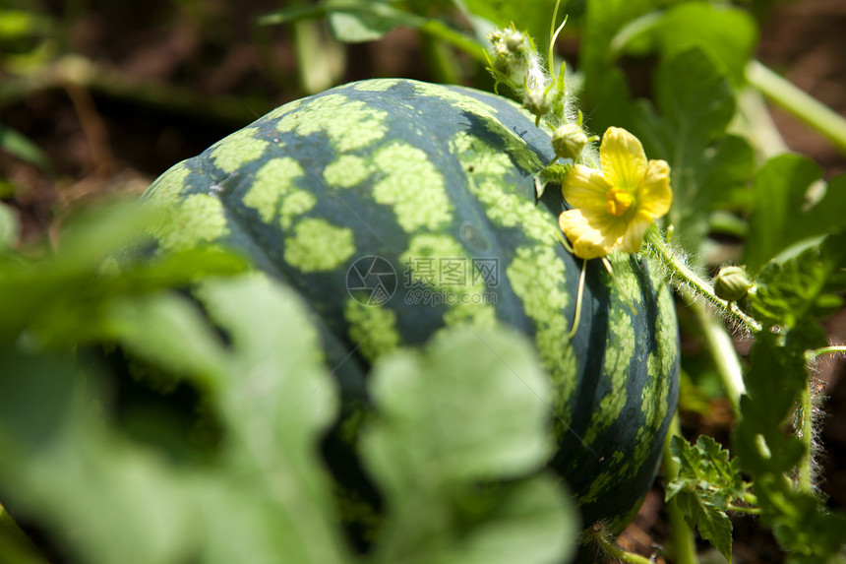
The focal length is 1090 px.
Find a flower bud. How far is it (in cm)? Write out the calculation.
Location: (511, 53)
Endpoints: (503, 30), (520, 84)
Size in pixels = √((520 − 503)² + (84 − 30)²) = 57 px
Real size ≈ 1.9 cm
Depth = focal length × real size ÷ size in pixels = 1090 × 1.9 ÷ 57 = 36.3 cm
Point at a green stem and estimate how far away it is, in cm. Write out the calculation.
Location: (694, 282)
Endpoints: (646, 240), (756, 332)
Size in pixels = √((756 − 646)² + (332 − 240)²) = 143 px
Real size ≈ 4.9 cm
Depth = focal length × real size ÷ size in pixels = 1090 × 4.9 ÷ 143 = 37.3 cm
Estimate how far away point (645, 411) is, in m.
0.37
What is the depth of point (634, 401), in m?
0.37
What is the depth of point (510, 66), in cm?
36.6
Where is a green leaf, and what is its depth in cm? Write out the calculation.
Location: (694, 140)
Endpoints: (688, 49), (697, 250)
Size in pixels = √((697 − 688)² + (250 − 49)²) = 201 px
Real size ≈ 8.8 cm
Depth = focal length × real size ÷ size in pixels = 1090 × 8.8 ÷ 201 = 47.7 cm
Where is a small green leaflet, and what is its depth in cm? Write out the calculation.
Location: (706, 489)
Endpoints: (696, 441), (726, 559)
Size in pixels = √((726 − 696)² + (559 − 441)²) = 122 px
Real size ≈ 4.0 cm
Depth = focal length × real size ÷ size in pixels = 1090 × 4.0 ÷ 122 = 35.7 cm
